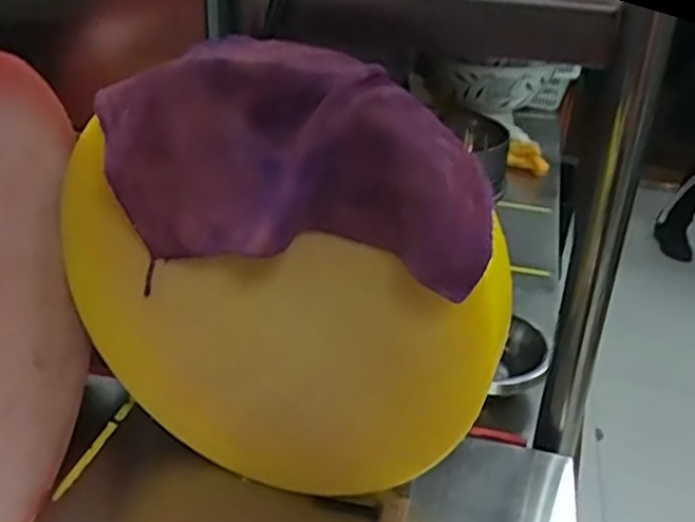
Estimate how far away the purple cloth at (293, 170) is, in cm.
58.5
